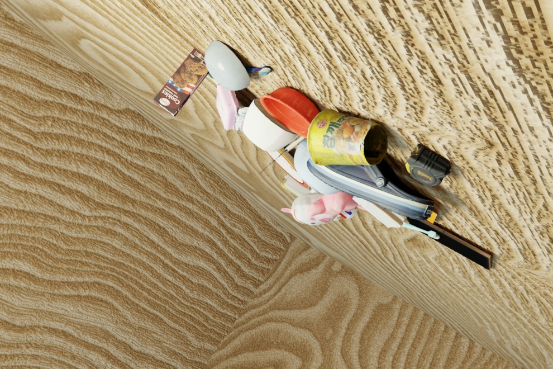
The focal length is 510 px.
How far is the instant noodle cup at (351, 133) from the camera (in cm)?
85.0
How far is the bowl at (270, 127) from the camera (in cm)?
105.2
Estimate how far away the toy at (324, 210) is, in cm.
126.5
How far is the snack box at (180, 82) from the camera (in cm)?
108.6
